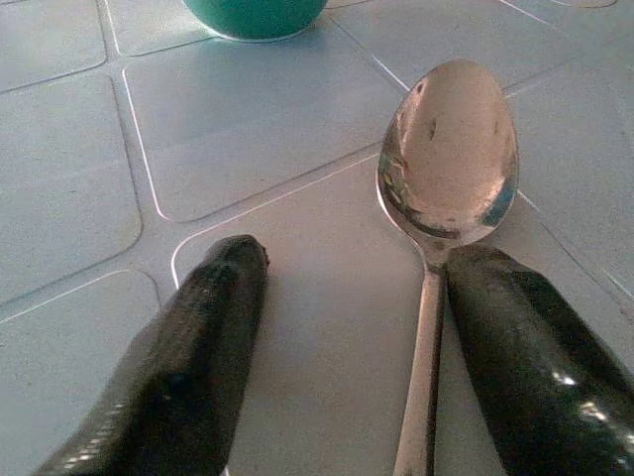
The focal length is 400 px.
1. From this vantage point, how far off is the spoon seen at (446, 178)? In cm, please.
11.4 centimetres.
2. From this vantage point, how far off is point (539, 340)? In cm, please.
6.3 centimetres.
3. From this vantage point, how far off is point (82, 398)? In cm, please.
8.9 centimetres.
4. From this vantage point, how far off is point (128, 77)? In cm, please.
16.4 centimetres.
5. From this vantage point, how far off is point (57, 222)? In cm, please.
11.8 centimetres.
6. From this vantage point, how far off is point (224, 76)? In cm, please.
16.6 centimetres.
